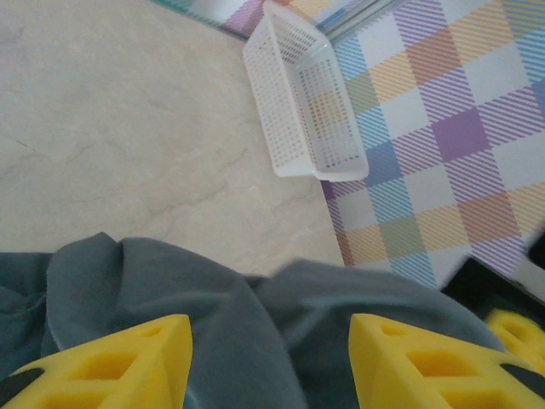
Q: Estimate how far from the lens the surface at <370, 383> is. Give it in m.
A: Around 0.077 m
Q: The surface at <110, 347> to the surface at <21, 65>, how far (m)?
A: Around 0.408 m
Q: Give me the depth of the surface at <110, 347>. Give it in m.
A: Around 0.071 m
Q: How far does the surface at <286, 103> lie from the point of view of this shot (m)?
A: Around 0.585 m
Q: Compare the depth of the surface at <480, 19> and the surface at <506, 317>. Which is farther?
A: The surface at <480, 19>
Q: what's the gap in depth from the surface at <445, 307> to the surface at <21, 65>
Give it in m.
A: Around 0.218 m
